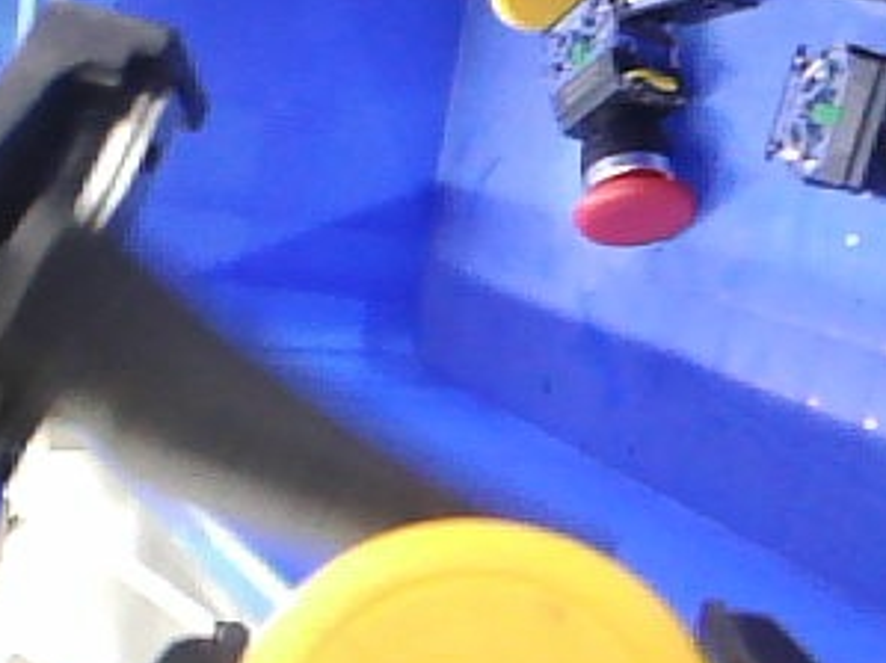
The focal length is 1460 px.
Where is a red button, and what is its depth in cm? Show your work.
Pixel: (635, 208)
Opposite edges: (576, 208), (697, 208)
Apparent size = 697 - 576 = 121 px
Real size ≈ 3.7 cm
Depth = focal length * real size / apparent size = 1460 * 3.7 / 121 = 44.6 cm
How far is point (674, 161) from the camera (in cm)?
46.3
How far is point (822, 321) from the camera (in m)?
0.407
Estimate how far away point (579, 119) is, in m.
0.464
